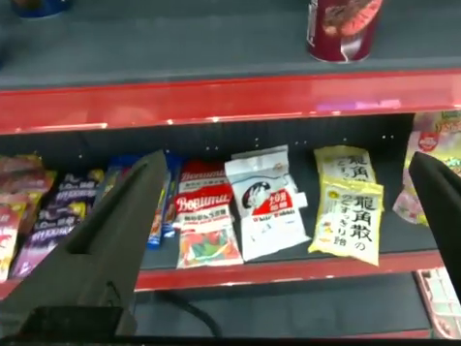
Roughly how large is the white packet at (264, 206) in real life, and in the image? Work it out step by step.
Real size ≈ 20.8 cm
Endpoints: (252, 157), (276, 251)
Size in pixels = √((276 - 252)² + (251 - 157)²) = 97 px
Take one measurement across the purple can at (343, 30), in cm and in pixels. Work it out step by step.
Real size ≈ 5.9 cm
Endpoints: (308, 30), (374, 30)
Size in pixels = 374 - 308 = 66 px
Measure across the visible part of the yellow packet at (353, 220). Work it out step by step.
Real size ≈ 12.2 cm
Endpoints: (318, 213), (379, 225)
Size in pixels = √((379 - 318)² + (225 - 213)²) = 62 px
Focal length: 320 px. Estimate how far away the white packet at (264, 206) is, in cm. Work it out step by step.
Distance from the camera = focal length · real size / size in pixels = 320 · 20.8 / 97 = 68.6 cm
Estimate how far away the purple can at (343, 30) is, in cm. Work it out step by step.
Distance from the camera = focal length · real size / size in pixels = 320 · 5.9 / 66 = 28.6 cm
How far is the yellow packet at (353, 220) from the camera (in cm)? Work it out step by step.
Distance from the camera = focal length · real size / size in pixels = 320 · 12.2 / 62 = 63.0 cm
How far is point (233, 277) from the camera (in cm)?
62.1
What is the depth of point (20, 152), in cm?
75.2
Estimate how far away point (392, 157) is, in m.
0.774
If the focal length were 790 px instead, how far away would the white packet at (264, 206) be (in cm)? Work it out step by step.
Distance from the camera = focal length · real size / size in pixels = 790 · 20.8 / 97 = 169.4 cm
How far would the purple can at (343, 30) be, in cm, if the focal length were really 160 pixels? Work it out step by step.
Distance from the camera = focal length · real size / size in pixels = 160 · 5.9 / 66 = 14.3 cm
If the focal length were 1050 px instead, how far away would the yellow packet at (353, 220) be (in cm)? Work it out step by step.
Distance from the camera = focal length · real size / size in pixels = 1050 · 12.2 / 62 = 206.6 cm
